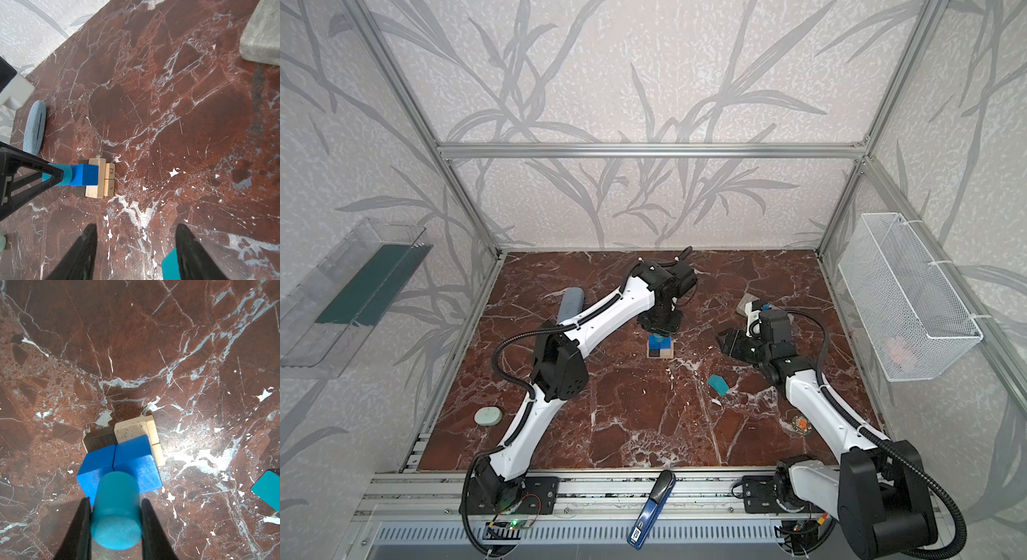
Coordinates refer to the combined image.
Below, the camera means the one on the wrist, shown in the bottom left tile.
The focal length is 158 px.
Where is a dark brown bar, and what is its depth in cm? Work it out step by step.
Pixel: (100, 440)
Opposite edges: (83, 444), (114, 434)
Size in the image = sqrt((114 - 83)^2 + (444 - 434)^2) = 33 px
Physical size: about 3.0 cm
Depth = focal length * physical size / size in the image = 158 * 3.0 / 33 = 14.4 cm
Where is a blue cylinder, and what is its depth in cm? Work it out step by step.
Pixel: (116, 510)
Opposite edges: (92, 510), (139, 510)
Size in the image = 139 - 92 = 47 px
Physical size: about 2.6 cm
Depth = focal length * physical size / size in the image = 158 * 2.6 / 47 = 8.7 cm
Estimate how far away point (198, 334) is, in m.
0.137
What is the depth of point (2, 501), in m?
0.215
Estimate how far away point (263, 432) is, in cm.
16.2
